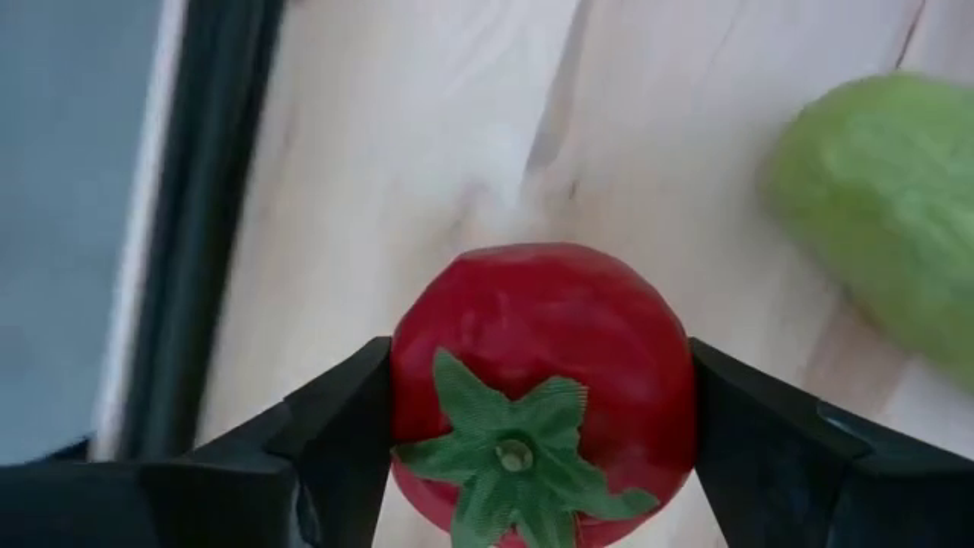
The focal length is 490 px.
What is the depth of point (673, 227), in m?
0.157
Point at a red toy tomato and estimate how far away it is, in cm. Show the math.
Pixel: (545, 396)
Edges: (394, 395), (694, 395)
Apparent size = 694 - 394 = 300 px
Physical size ~ 5.5 cm
Depth = focal length * physical size / apparent size = 490 * 5.5 / 300 = 9.0 cm
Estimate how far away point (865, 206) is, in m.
0.113
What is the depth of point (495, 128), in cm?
16.2
